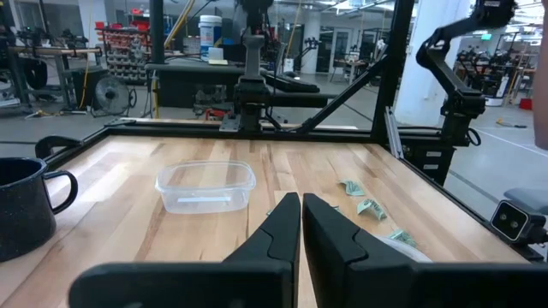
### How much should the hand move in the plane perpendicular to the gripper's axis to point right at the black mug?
left 29.3 cm / down 10.9 cm

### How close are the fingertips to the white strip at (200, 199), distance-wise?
31.5 cm

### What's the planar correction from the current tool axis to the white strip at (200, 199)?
left 12.0 cm / down 13.9 cm

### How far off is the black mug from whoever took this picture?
31.2 cm

